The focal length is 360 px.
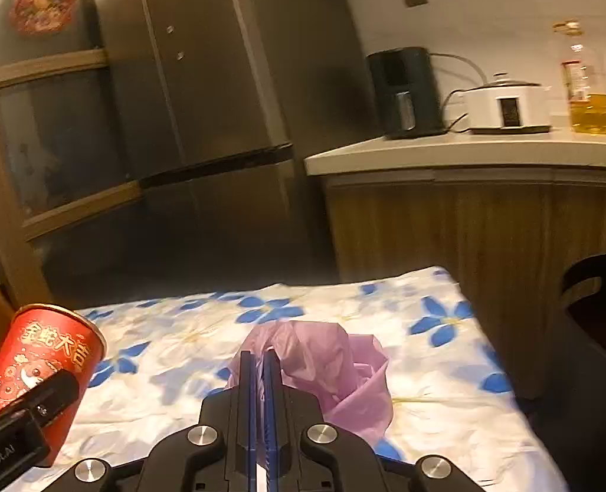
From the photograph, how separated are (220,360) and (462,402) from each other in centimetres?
26.3

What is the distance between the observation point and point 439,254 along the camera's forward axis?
0.88 m

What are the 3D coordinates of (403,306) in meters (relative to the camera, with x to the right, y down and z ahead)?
(0.133, 0.077, 0.464)

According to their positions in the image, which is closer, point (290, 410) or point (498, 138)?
point (290, 410)

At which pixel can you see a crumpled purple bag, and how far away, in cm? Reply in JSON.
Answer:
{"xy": [330, 373], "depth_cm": 13.9}

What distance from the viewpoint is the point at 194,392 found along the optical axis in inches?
13.28

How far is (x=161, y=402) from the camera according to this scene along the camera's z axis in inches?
12.81

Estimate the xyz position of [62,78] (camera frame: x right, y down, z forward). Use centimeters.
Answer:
(-90.2, -68.2, 108.4)

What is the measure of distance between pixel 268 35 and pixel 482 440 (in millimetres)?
978

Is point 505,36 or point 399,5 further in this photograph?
point 399,5

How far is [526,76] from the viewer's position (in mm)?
996

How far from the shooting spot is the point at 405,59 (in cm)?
104.2

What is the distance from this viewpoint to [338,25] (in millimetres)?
1164

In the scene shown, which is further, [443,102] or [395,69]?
[443,102]

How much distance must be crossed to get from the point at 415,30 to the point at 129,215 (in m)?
1.34

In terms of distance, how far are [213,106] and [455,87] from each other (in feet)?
2.81

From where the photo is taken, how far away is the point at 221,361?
38.6 cm

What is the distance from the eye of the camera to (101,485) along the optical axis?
0.176ft
